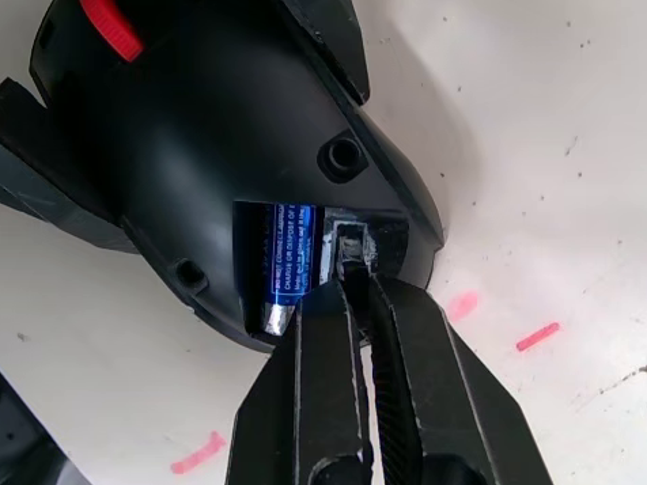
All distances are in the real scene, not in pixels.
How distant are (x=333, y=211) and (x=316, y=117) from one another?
0.061 feet

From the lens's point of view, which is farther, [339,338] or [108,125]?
[108,125]

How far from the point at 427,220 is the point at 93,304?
0.307 ft

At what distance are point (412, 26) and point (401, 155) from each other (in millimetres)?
30

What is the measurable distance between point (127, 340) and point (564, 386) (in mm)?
115

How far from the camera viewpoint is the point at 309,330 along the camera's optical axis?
7.9 cm

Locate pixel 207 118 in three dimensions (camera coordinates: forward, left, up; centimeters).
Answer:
(10.3, 2.2, 2.4)

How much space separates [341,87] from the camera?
0.104 m

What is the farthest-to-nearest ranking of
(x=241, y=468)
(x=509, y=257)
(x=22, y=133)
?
1. (x=509, y=257)
2. (x=22, y=133)
3. (x=241, y=468)

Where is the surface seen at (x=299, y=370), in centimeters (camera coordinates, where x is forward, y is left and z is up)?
(6.9, 0.3, -1.7)

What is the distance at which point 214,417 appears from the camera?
5.82 inches

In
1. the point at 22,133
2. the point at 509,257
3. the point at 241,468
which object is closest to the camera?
the point at 241,468

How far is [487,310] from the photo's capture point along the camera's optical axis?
129mm

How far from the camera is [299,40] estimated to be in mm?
103

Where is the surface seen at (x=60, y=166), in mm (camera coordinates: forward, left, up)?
(106, 53, 15)

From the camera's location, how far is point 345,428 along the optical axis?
61mm

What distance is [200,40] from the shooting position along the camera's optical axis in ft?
0.336

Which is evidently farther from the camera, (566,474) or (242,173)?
(566,474)

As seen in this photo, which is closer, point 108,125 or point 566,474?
point 108,125

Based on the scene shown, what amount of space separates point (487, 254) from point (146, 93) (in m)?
0.083

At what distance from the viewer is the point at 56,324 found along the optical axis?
148 mm

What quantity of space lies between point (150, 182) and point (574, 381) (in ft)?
0.358

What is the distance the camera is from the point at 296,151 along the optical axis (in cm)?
10.2
